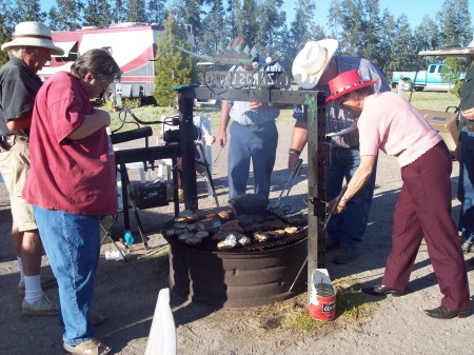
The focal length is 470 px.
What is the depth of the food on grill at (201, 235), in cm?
361.7
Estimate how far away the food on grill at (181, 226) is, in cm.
385.2
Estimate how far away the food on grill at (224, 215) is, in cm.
413.7
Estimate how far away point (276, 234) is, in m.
3.61
